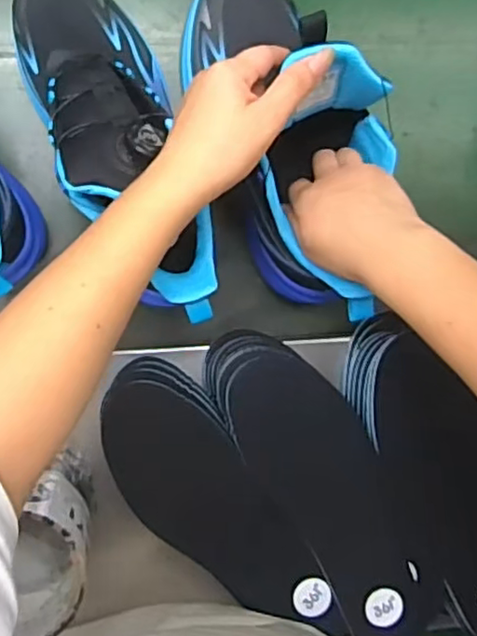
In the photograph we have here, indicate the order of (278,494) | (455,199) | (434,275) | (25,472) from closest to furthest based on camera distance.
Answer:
(25,472) < (434,275) < (278,494) < (455,199)

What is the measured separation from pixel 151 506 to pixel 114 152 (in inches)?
9.55

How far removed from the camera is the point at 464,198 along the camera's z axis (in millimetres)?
549

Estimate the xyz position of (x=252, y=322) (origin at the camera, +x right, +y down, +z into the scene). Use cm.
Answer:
(1.0, 0.2, 52.2)

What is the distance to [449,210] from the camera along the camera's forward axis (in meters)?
0.55

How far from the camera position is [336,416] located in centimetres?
47.2

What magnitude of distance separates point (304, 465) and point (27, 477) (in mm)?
232

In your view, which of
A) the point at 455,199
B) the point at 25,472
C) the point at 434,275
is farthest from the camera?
the point at 455,199

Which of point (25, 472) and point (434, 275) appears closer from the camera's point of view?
point (25, 472)

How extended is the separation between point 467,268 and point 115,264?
7.24 inches

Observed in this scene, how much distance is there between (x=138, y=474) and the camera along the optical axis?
1.466 ft

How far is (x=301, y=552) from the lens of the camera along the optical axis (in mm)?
481

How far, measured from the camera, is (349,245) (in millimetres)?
376

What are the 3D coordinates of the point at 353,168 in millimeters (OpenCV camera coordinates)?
(75, -100, 414)

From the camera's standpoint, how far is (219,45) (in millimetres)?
436

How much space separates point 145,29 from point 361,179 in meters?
0.22

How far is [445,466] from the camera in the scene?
18.97 inches

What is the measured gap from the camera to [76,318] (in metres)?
0.29

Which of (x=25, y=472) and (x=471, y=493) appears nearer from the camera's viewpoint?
(x=25, y=472)

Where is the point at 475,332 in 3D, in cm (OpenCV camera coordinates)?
(11.5, 0.5, 32.3)

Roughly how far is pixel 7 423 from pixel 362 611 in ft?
1.07
